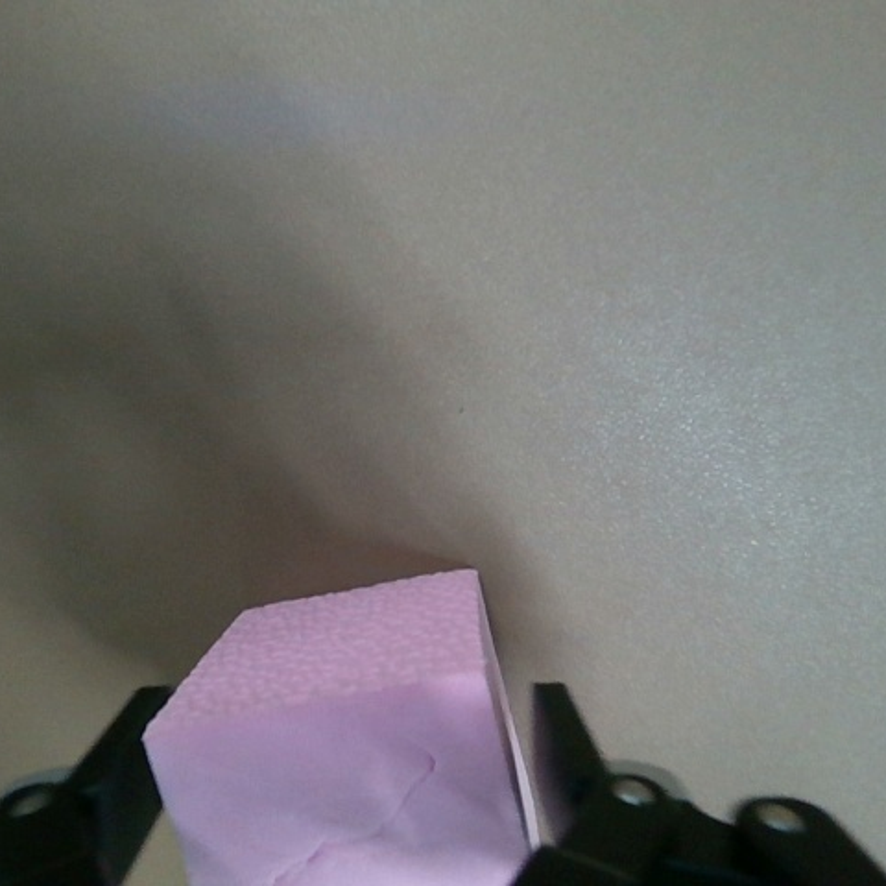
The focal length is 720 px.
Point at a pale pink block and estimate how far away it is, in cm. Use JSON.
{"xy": [329, 748], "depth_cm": 11.1}
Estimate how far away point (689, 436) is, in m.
0.162
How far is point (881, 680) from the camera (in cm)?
16.6
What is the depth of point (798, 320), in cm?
15.7
